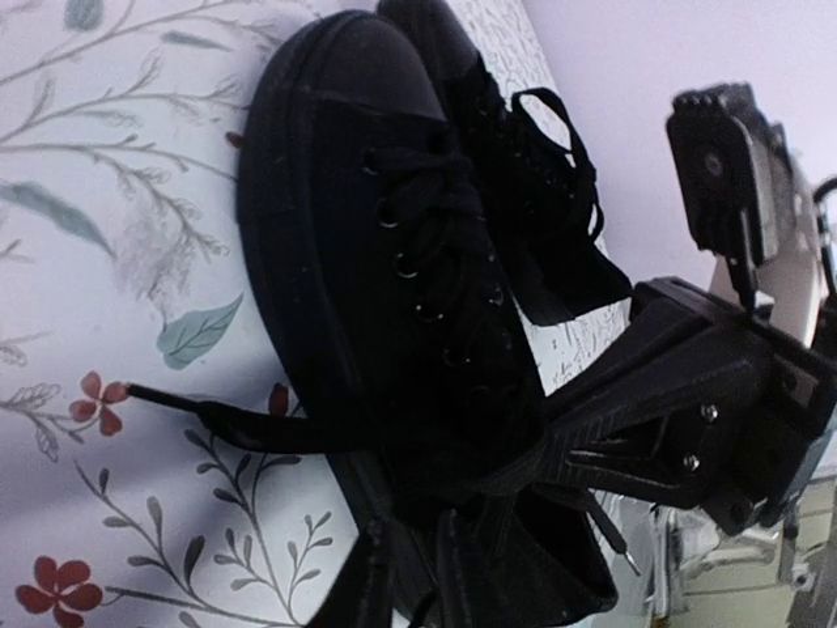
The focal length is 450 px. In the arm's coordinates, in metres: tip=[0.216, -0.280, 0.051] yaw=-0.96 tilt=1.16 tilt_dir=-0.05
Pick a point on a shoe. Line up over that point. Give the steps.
Shoe: at (539, 196)
Where the gripper would land: (285, 515)
Offset right in the picture ≈ 0.114 m
Offset up in the picture ≈ 0.156 m
Picture right, in the arm's axes = (cos(yaw), sin(yaw)) = (cos(-0.96), sin(-0.96)) = (0.574, -0.819)
Picture up, in the arm's axes = (-sin(yaw), cos(yaw)) = (0.819, 0.574)
Move = offset right × picture right + offset up × picture up = 0.114 × (0.574, -0.819) + 0.156 × (0.819, 0.574) = (0.193, -0.004) m
Goal = tip + move = (0.216, -0.280) + (0.193, -0.004) = (0.409, -0.284) m
Distance to move = √(0.193² + (-0.004)²) = 0.193 m
Lined up before moving (within 0.02 m)? 0.193 ≥ 0.02, so no
